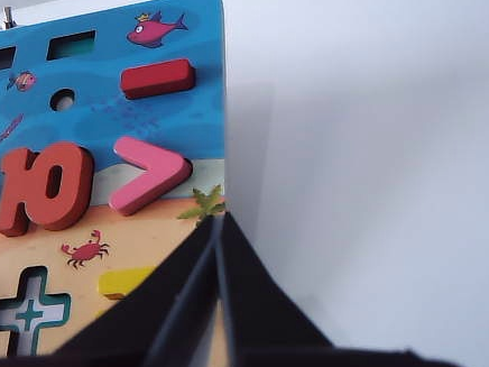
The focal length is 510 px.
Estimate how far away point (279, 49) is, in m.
0.347
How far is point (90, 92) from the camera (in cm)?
23.9
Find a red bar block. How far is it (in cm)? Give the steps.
Pixel: (166, 78)
Edge pixels: (120, 86), (194, 72)
Span in the image = √((194 − 120)² + (86 − 72)²) = 75 px
True span ≈ 3.4 cm
Distance from the camera = focal length × true span / span in the image = 510 × 3.4 / 75 = 23.1 cm
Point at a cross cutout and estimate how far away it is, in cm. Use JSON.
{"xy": [21, 314], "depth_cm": 19.9}
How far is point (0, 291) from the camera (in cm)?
20.1
